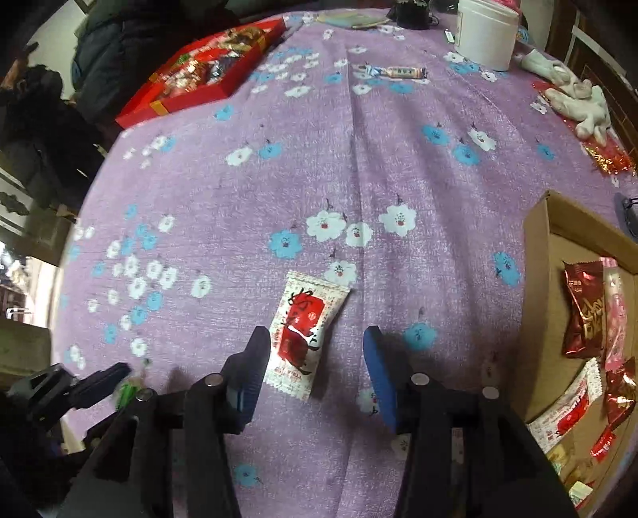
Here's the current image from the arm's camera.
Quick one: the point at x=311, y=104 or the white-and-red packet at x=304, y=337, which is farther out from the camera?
the point at x=311, y=104
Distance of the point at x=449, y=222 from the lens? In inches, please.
approx. 5.7 in
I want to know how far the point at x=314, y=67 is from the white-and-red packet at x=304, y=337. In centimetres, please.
approx. 29.9 cm
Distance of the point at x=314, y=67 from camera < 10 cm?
no
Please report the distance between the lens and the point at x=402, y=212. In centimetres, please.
approx. 15.5 cm
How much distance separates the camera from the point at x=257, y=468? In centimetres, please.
approx. 12.5 cm
